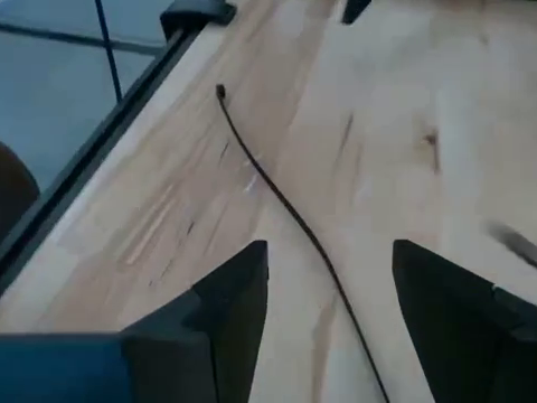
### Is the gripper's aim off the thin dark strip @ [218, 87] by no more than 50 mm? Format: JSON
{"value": false}

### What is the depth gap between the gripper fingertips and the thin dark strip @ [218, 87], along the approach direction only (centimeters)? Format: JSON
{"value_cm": 15.2}

